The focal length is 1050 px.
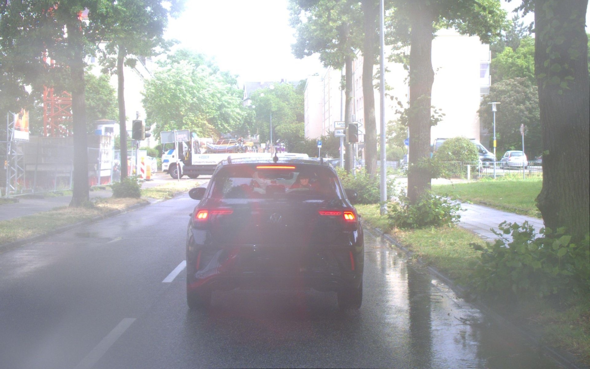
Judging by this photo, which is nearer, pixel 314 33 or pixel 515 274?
pixel 515 274

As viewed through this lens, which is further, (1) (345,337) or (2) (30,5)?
(2) (30,5)

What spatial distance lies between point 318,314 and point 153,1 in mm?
23029

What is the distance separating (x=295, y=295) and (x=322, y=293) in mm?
254

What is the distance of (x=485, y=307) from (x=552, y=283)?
4.08 feet

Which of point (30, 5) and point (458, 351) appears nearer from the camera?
point (458, 351)

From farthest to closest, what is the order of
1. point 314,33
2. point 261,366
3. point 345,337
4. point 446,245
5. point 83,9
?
point 314,33, point 83,9, point 446,245, point 345,337, point 261,366

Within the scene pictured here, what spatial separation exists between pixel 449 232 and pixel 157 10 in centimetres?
1441

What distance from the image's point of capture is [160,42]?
35225mm

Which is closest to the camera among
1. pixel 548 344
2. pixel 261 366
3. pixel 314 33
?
pixel 261 366

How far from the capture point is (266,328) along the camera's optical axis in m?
9.74

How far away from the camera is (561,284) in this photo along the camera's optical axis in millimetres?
9612

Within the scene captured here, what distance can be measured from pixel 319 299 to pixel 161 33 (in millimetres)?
22295

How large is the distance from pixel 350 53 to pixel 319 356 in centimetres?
3725

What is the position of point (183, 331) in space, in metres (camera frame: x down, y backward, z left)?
(1.38, -9.71, 1.01)

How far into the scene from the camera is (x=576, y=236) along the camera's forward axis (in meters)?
9.91

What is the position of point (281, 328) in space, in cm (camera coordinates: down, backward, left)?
(136, -975, 11)

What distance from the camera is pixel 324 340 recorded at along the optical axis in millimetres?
9741

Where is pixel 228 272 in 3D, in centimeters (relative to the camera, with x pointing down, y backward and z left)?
(85, -981, 60)

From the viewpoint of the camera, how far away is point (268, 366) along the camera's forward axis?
25.8 feet

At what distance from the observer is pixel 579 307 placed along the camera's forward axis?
9.31 meters

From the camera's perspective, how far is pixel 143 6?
3166cm

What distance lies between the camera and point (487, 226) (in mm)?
22828
